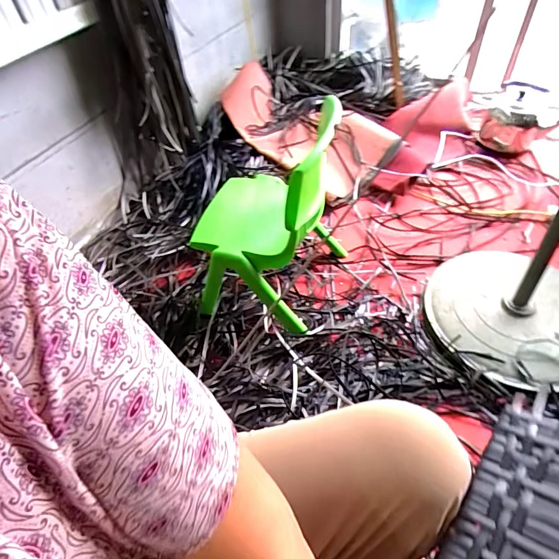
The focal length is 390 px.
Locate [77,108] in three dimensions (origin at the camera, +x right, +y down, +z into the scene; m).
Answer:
(-0.581, -0.492, 1.131)

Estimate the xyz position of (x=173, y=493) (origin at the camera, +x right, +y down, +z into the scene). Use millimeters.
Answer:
(-55, 112, 206)

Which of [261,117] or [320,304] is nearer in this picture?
[320,304]

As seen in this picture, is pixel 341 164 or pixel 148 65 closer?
pixel 148 65

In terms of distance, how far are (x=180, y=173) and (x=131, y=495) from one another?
4.408 ft

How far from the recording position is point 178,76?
1.262 metres

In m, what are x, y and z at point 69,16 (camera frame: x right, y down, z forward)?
(-0.556, -0.695, 1.039)

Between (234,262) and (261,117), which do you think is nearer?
(234,262)

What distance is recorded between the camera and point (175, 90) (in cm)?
128.0

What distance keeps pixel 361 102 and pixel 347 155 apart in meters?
0.326

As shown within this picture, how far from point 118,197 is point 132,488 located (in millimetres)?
1327

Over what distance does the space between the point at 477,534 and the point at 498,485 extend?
0.051 meters

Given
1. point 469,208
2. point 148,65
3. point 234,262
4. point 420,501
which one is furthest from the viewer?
point 469,208

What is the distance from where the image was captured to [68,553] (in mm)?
189

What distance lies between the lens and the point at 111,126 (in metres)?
1.258

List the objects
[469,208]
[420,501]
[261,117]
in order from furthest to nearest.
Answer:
1. [261,117]
2. [469,208]
3. [420,501]

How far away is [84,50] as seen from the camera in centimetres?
111.9

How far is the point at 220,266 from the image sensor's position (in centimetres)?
91.1

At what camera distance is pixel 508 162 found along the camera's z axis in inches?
59.34

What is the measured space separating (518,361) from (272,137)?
3.652ft

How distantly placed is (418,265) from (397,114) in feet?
2.333

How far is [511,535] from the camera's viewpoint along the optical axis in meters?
0.344

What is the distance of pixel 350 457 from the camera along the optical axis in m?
0.380
